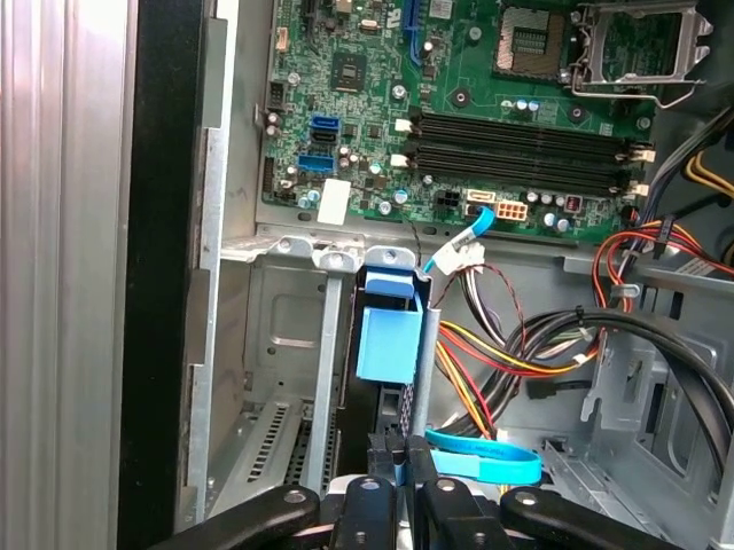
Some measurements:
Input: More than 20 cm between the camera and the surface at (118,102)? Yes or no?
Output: yes
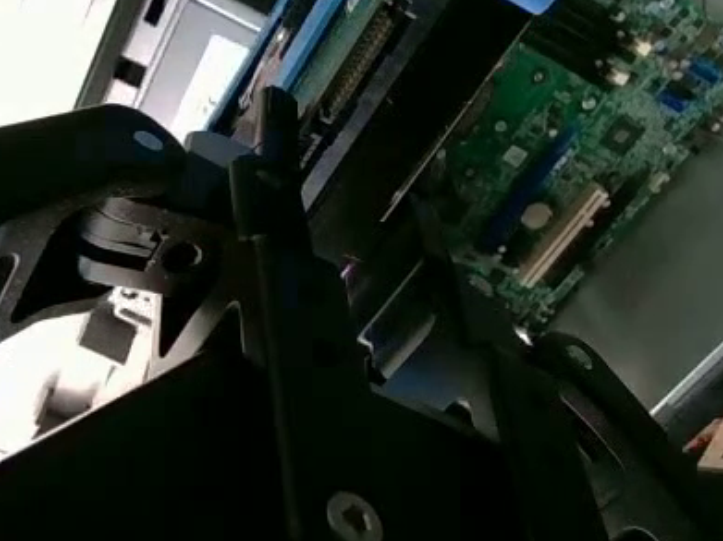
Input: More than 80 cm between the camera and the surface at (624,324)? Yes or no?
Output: no
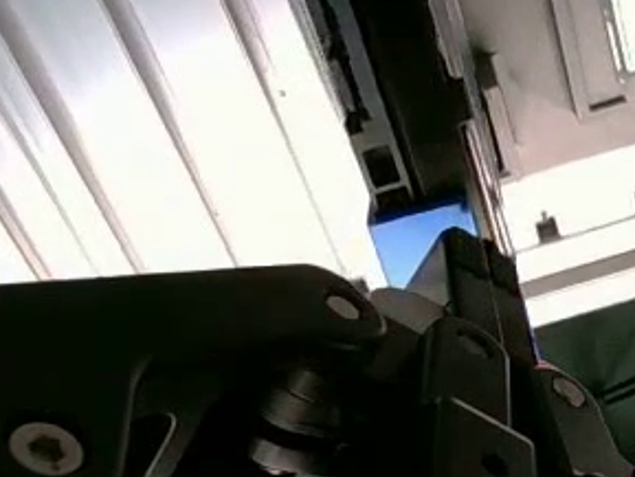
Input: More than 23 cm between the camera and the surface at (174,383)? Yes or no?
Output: no
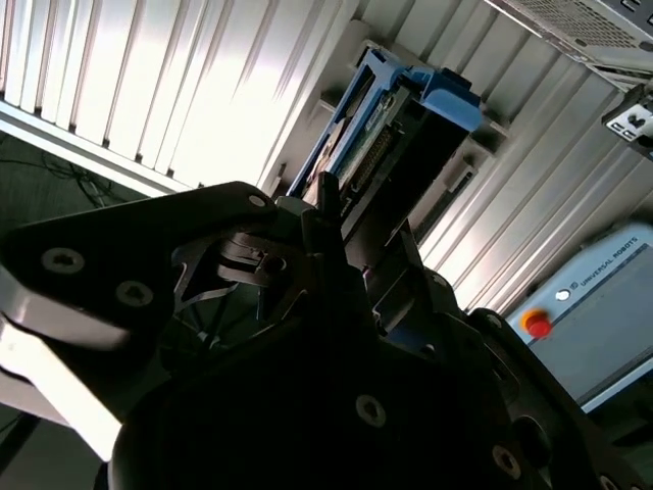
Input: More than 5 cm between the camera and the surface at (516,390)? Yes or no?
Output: yes
